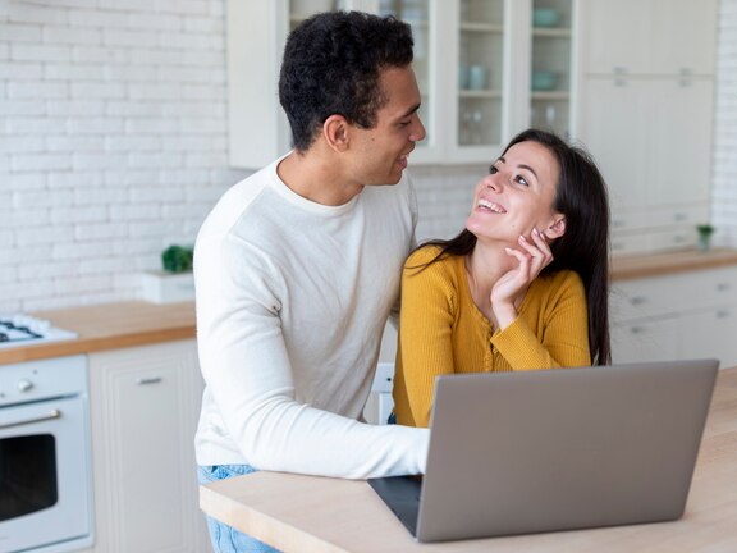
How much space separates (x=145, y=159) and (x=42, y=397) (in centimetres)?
112

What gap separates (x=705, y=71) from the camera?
579 centimetres

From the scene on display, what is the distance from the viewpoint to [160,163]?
14.0 feet

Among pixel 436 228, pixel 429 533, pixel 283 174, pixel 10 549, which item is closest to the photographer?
pixel 429 533

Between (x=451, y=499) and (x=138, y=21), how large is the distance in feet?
9.69

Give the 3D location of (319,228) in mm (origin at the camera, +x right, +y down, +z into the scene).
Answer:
(-100, -97, 2312)

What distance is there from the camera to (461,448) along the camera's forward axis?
5.33ft

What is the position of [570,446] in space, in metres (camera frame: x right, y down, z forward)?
(0.30, 0.25, 1.68)

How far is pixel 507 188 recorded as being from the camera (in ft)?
7.90

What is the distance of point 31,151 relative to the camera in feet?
12.9

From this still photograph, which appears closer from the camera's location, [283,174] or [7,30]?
[283,174]

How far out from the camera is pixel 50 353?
3.44m

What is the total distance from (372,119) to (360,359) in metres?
0.50

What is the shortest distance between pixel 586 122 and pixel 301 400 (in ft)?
10.8

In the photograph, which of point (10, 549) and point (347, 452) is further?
point (10, 549)

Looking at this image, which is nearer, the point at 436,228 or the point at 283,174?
the point at 283,174

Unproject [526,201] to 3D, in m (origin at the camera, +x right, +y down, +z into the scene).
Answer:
(0.33, -0.16, 2.40)

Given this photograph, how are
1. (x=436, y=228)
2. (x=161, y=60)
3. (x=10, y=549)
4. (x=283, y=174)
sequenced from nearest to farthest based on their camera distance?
(x=283, y=174)
(x=10, y=549)
(x=161, y=60)
(x=436, y=228)

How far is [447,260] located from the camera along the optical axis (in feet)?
7.93

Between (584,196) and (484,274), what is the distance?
27cm

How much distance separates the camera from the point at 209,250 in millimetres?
2165

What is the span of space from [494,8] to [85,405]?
2.46 meters

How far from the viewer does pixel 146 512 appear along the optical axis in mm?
3770
